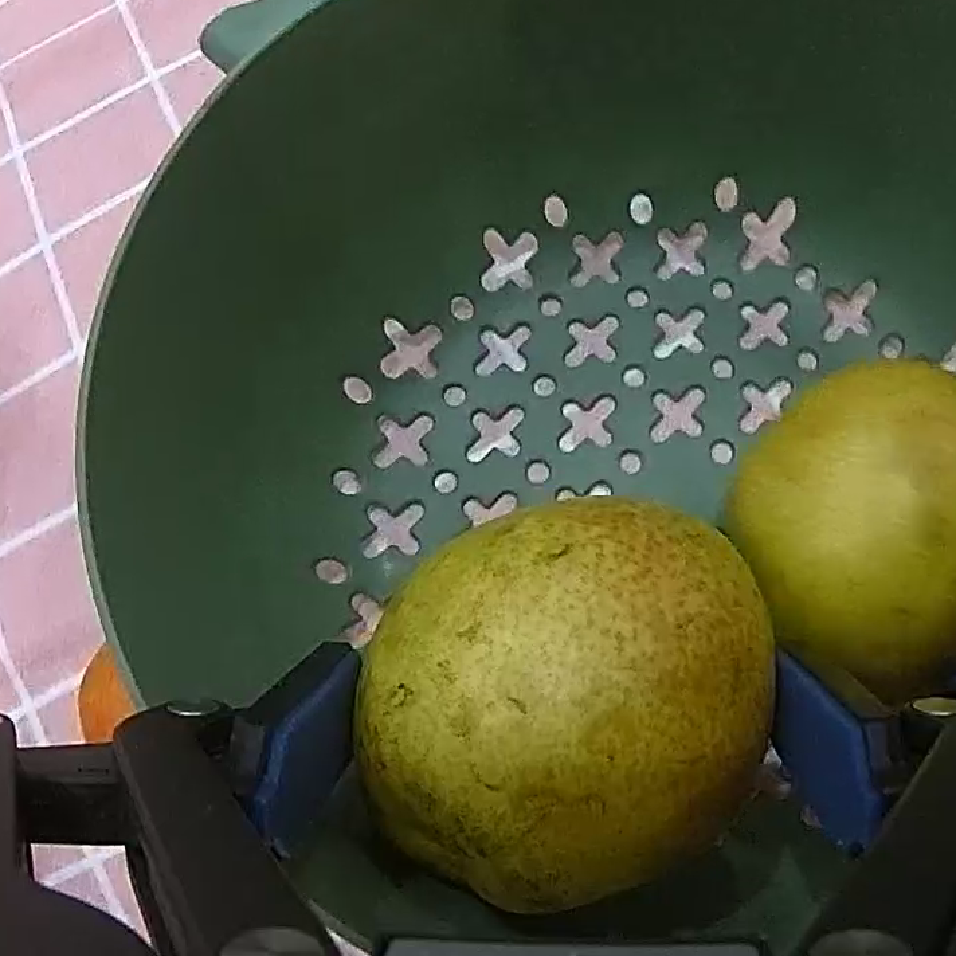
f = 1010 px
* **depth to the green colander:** 22.0 centimetres
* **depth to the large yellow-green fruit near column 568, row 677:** 12.2 centimetres
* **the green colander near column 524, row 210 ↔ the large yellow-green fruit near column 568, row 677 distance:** 12.6 centimetres
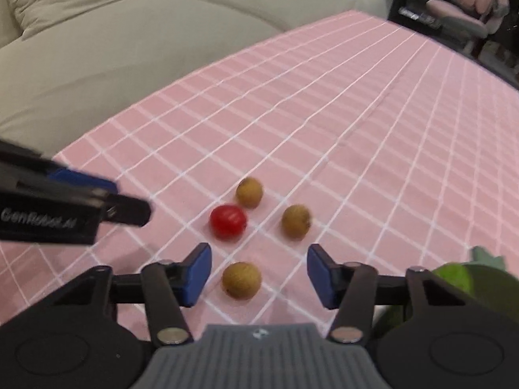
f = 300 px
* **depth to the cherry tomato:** 22.7 centimetres
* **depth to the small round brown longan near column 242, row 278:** 19.5 centimetres
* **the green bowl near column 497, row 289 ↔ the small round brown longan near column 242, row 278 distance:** 18.0 centimetres
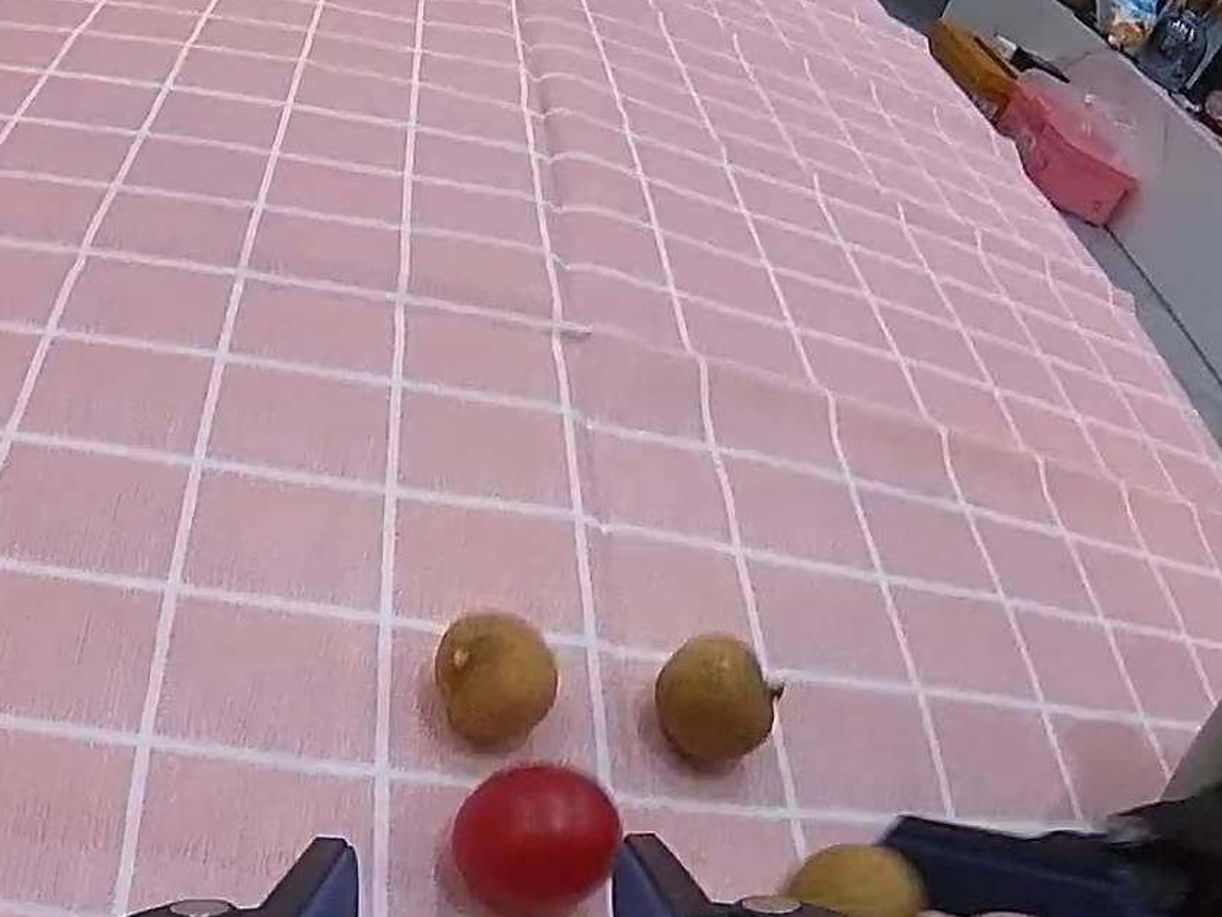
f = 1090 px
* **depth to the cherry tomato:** 19.3 centimetres
